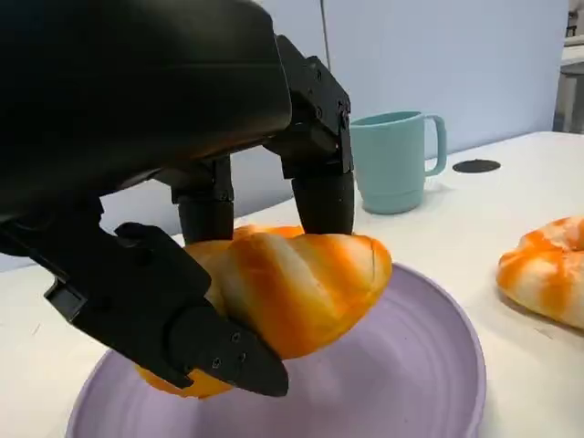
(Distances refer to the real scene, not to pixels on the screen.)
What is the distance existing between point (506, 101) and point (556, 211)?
297 millimetres

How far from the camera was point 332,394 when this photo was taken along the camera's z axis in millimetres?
179

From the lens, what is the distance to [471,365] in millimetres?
160

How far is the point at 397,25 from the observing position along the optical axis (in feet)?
1.482

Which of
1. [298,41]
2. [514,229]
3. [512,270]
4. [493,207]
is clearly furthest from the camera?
[298,41]

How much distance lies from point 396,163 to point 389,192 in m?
0.033

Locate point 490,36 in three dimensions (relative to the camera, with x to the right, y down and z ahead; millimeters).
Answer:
(269, -257, 495)

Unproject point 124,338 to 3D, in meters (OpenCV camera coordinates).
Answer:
(-0.041, 0.029, 0.085)

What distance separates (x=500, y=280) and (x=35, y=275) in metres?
0.461

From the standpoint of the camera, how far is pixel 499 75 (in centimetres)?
52.5

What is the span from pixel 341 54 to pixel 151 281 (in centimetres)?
43.2

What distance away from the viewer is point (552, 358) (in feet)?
0.604

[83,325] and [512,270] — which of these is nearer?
[83,325]

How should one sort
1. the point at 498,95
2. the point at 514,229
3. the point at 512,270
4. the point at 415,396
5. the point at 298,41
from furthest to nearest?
the point at 498,95, the point at 298,41, the point at 514,229, the point at 512,270, the point at 415,396

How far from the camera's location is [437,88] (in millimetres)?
505

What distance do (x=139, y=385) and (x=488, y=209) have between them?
336 millimetres

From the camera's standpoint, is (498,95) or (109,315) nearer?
(109,315)

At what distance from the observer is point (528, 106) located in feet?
1.848

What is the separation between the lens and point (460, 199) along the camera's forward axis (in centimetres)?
39.0

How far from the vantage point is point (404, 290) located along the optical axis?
226 mm

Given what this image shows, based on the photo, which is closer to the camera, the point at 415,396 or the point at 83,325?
the point at 83,325

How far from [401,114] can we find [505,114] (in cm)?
27.4

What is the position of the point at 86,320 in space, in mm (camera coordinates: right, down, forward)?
(-47, 22, 79)
